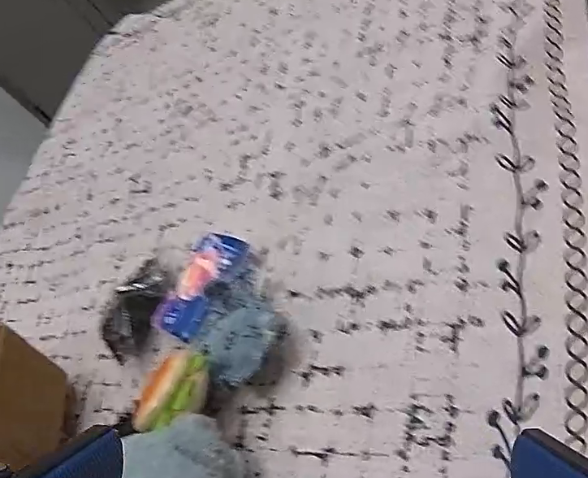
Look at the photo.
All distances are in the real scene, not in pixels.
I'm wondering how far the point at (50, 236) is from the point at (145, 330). ~253 millimetres
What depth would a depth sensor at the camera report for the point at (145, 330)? ~394 millimetres
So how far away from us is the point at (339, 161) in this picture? ~363 millimetres
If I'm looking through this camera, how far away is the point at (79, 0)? ~1362 millimetres
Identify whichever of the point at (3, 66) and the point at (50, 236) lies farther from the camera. the point at (3, 66)
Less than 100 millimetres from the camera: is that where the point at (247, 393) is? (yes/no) no
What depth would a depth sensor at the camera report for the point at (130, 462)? ~248 millimetres
